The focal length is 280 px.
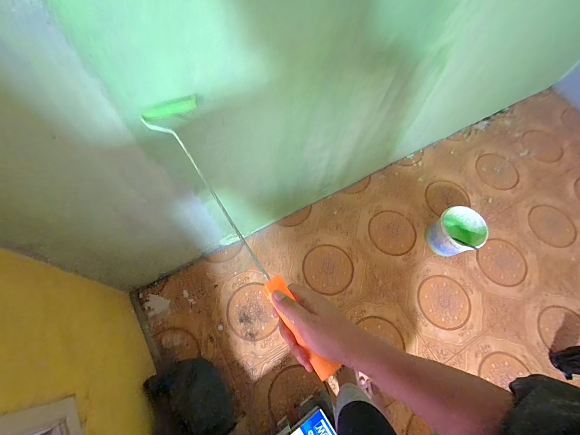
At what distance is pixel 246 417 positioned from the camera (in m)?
1.033

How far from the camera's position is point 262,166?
0.981 metres

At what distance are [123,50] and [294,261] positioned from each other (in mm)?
1083

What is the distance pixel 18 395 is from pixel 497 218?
1977 mm

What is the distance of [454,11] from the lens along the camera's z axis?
2.569ft

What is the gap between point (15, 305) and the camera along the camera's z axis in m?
0.616

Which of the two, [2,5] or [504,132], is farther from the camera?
[504,132]

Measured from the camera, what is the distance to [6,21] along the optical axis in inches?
14.31

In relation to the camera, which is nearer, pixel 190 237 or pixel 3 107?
pixel 3 107

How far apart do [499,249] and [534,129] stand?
34.99 inches

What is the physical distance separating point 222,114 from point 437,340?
4.224 ft

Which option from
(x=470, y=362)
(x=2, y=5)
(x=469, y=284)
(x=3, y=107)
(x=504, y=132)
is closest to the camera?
(x=2, y=5)

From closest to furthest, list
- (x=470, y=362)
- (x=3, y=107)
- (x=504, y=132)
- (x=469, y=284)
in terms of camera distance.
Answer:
(x=3, y=107) → (x=470, y=362) → (x=469, y=284) → (x=504, y=132)

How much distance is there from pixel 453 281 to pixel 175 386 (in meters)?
1.303

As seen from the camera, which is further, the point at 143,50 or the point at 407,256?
the point at 407,256

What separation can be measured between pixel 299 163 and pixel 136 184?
0.587 metres

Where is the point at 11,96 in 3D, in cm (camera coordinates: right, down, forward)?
(-44.7, -19.5, 44.5)

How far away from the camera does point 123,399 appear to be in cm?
85.2

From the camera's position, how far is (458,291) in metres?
1.335

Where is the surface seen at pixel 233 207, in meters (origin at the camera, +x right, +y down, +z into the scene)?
(-0.231, -0.042, 1.142)

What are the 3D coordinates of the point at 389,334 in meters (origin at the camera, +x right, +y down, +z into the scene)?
(0.452, 0.532, 1.263)

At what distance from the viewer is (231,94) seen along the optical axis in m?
0.640

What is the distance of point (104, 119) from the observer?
0.542 meters
